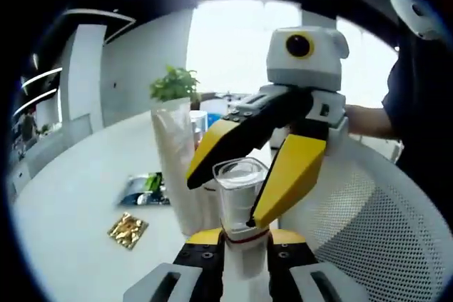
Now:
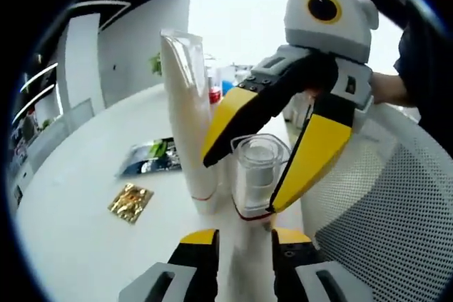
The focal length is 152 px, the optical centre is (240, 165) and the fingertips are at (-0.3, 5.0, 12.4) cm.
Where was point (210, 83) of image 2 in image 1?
[195, 127]
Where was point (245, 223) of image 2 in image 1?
[235, 246]
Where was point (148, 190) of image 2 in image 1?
[144, 221]
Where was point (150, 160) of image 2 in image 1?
[146, 193]
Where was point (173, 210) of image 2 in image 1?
[166, 241]
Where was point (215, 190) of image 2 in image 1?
[203, 225]
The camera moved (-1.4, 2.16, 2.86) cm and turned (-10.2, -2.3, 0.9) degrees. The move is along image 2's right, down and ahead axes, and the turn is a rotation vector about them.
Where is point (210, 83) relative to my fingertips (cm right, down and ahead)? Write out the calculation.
Match in image 1: (195, 127)
Lens distortion: too large to triangulate
Estimated depth ≈ 13.7 cm
Right of the camera ≈ -3.1 cm
Down from the camera ≈ -8.4 cm
From the fingertips = (right, down, depth) − fingertips = (-3.1, -8.4, 13.7) − (-0.3, 5.0, 12.4) = (-2.8, -13.4, 1.3) cm
If I closed now, would that point be between the fingertips? no
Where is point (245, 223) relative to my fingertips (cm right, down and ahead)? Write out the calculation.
Match in image 1: (235, 246)
Lens distortion: too large to triangulate
Estimated depth ≈ 17.1 cm
Right of the camera ≈ 0.6 cm
Down from the camera ≈ 6.9 cm
From the fingertips = (right, down, depth) − fingertips = (0.6, 6.9, 17.1) − (-0.3, 5.0, 12.4) = (0.9, 1.9, 4.7) cm
If I closed now, would that point be between the fingertips? no
